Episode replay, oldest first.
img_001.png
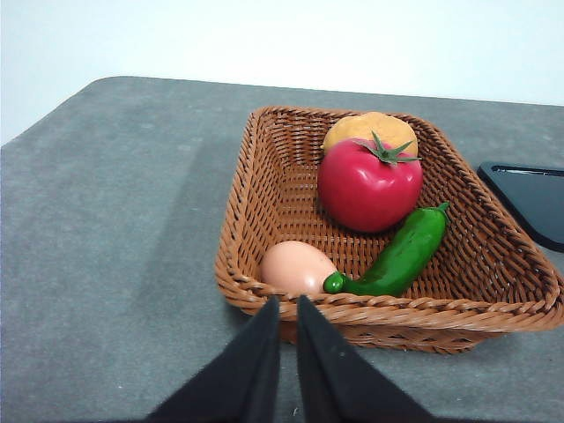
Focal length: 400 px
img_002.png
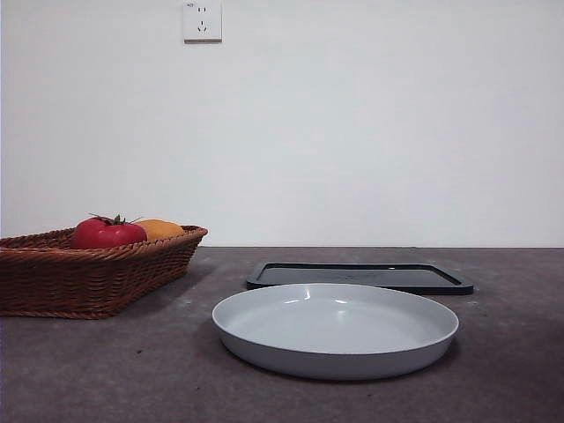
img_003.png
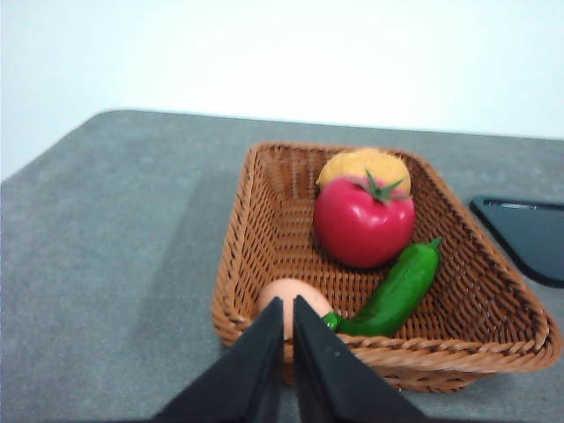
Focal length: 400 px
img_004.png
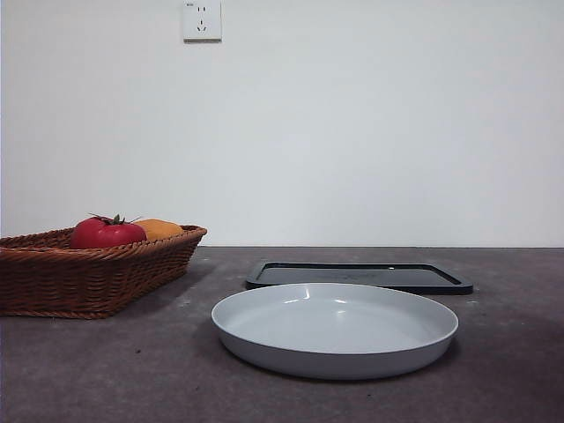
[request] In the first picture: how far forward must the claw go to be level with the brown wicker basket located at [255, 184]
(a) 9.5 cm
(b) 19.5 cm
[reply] b
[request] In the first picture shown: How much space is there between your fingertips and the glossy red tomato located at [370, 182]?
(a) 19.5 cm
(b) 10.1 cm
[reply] a
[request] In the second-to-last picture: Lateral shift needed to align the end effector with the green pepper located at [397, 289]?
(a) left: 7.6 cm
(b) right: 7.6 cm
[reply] b
